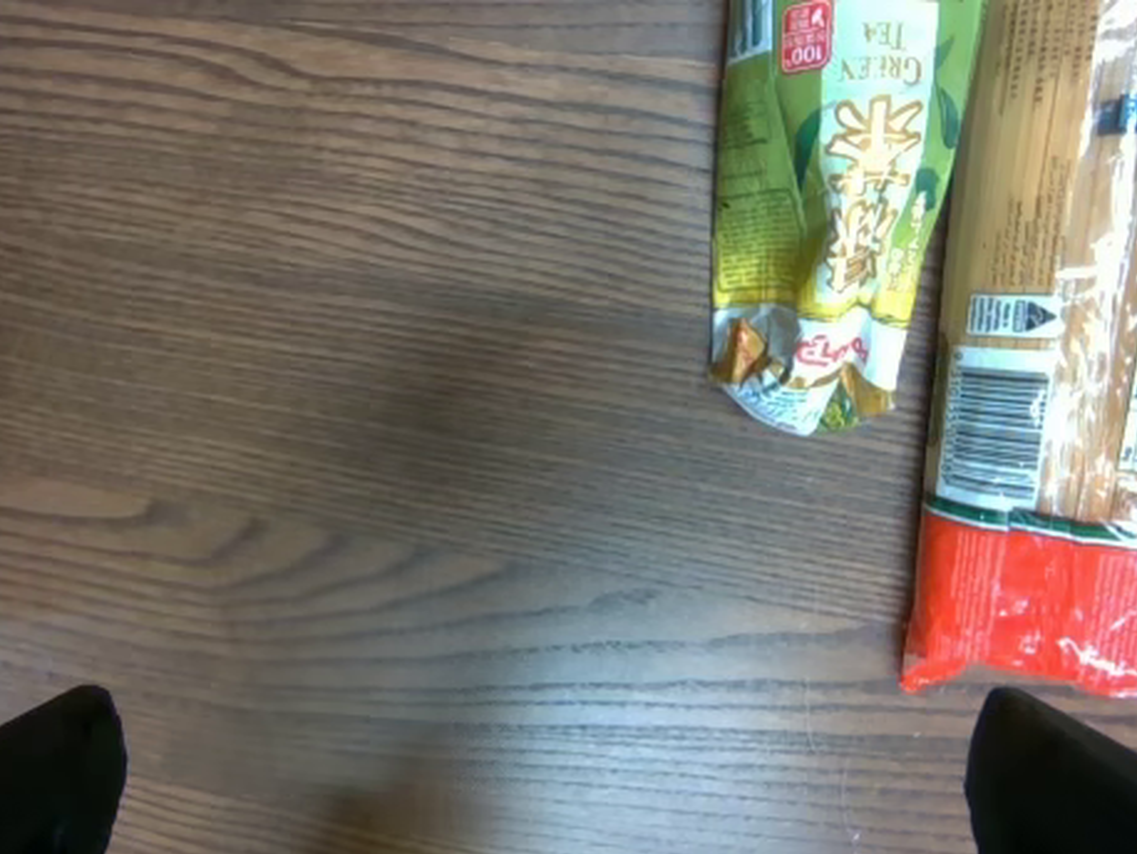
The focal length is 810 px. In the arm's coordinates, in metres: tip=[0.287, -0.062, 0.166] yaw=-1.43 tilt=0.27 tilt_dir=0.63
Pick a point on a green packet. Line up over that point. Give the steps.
Green packet: pixel (845, 85)
Spot straight below the gripper: (599, 437)
Offset right in the picture ~ 0.057 m
Offset up in the picture ~ 0.098 m
Picture right, in the arm's axes = (cos(yaw), sin(yaw)) = (cos(-1.43), sin(-1.43)) = (0.140, -0.990)
Picture up, in the arm's axes = (-sin(yaw), cos(yaw)) = (0.990, 0.140)
Move = offset right * picture right + offset up * picture up = 0.057 * (0.140, -0.990) + 0.098 * (0.990, 0.140) = (0.105, -0.043) m
New position = tip + move = (0.287, -0.062) + (0.105, -0.043) = (0.392, -0.105) m
Distance to move = sqrt(0.105**2 + (-0.043)**2) = 0.113 m
Lined up before the move (within 0.02 m)? 0.113 >= 0.02, so no
